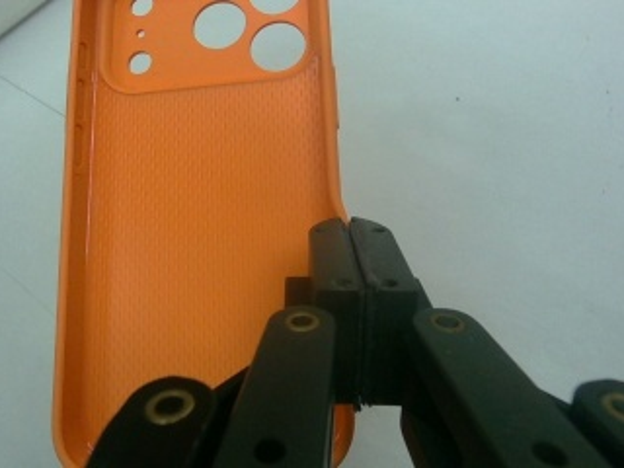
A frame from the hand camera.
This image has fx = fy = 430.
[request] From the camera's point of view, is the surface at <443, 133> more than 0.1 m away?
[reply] yes
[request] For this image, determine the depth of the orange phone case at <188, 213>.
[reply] Looks like 0.106 m.
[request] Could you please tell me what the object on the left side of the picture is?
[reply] An orange phone case
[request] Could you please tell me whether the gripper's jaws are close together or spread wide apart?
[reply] The gripper's jaws are close together.
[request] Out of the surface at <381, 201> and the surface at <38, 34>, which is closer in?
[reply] Going with the surface at <381, 201>.
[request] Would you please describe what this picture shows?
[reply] A black robotic gripper is positioned at the edge of an orange phone case lying on a pale surface.
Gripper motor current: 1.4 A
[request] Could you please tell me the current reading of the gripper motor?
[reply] The gripper motor current is 1.4 A.
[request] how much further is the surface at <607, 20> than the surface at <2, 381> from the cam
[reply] Something like 0.062 m.
